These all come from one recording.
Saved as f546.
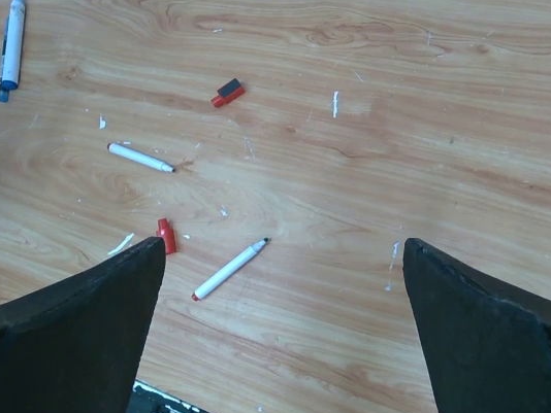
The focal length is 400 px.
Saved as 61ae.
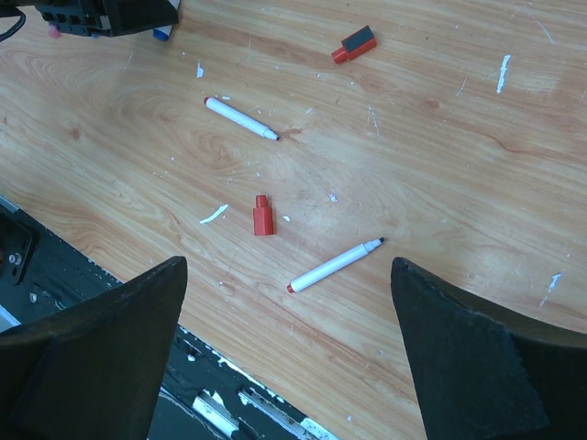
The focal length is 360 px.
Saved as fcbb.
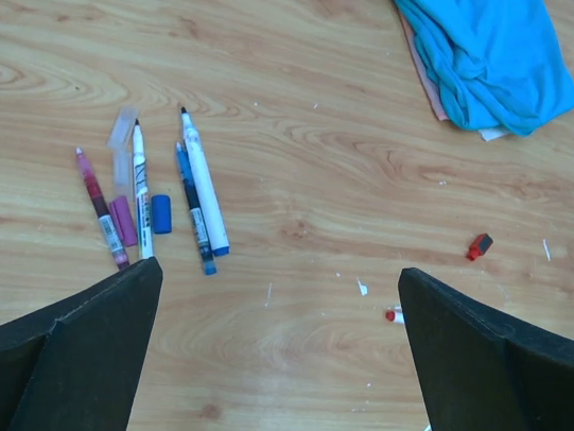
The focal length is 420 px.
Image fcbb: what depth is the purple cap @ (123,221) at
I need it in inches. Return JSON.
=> {"estimate_in": 13.0}
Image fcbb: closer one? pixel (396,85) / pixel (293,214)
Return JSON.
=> {"estimate": "pixel (293,214)"}
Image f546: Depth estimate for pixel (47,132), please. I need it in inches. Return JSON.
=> {"estimate_in": 17.9}
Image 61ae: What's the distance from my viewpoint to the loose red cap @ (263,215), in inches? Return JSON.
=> {"estimate_in": 11.6}
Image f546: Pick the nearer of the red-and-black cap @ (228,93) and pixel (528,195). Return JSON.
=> {"estimate": "pixel (528,195)"}
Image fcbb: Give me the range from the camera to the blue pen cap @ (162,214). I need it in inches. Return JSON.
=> {"estimate_in": 13.4}
